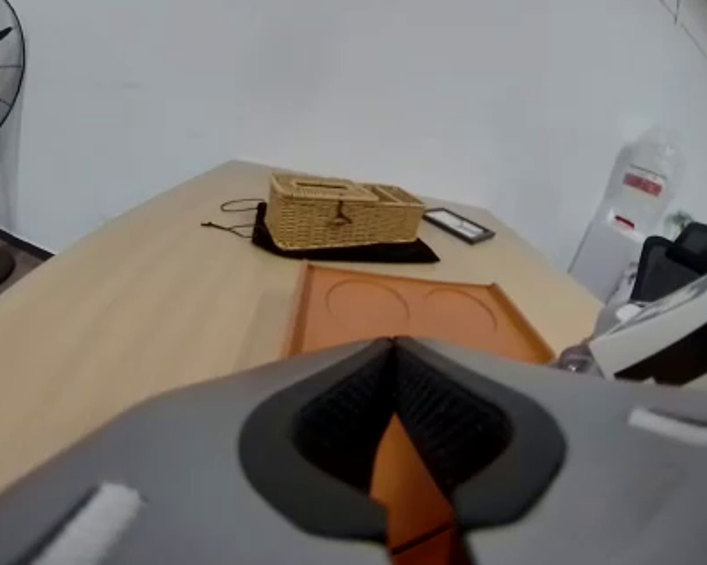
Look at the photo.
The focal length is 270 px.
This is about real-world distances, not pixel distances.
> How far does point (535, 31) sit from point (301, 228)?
110.7 cm
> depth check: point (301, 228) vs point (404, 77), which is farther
Point (404, 77)
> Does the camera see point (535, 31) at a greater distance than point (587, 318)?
Yes
